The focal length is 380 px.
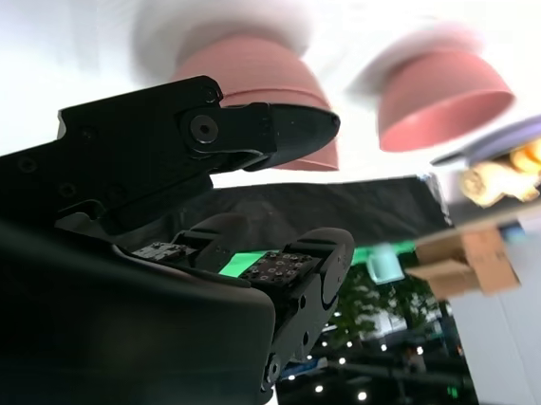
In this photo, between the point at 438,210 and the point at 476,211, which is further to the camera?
the point at 476,211

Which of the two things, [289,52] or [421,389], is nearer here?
[289,52]

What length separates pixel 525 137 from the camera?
1.664 feet

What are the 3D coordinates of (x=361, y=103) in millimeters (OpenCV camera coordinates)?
(98, -107, 401)

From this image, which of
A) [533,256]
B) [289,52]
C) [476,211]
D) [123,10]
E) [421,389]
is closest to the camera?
[123,10]

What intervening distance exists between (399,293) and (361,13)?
369.2 centimetres

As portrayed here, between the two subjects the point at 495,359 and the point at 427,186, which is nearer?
the point at 427,186

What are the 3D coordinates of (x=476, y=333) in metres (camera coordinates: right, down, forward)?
(1.125, 0.715, 1.988)

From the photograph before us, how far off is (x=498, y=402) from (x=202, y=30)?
94.30 inches

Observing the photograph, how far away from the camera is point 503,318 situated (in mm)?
1868

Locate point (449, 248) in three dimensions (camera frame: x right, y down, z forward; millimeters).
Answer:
(907, 231, 1861)

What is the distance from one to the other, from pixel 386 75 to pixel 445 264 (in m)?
1.715

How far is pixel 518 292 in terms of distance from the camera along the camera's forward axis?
5.907 ft

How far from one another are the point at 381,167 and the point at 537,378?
1.793 m

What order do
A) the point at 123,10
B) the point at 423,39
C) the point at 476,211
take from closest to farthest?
the point at 123,10 < the point at 423,39 < the point at 476,211

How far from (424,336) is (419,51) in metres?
3.943

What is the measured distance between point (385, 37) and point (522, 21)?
0.128 m

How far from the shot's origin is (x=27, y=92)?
26.2 cm

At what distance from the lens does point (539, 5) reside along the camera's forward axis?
0.953ft

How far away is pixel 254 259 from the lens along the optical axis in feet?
2.754

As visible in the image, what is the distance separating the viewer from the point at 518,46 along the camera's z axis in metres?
0.350

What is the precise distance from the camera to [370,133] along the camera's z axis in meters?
0.497

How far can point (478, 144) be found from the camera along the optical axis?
56.5cm
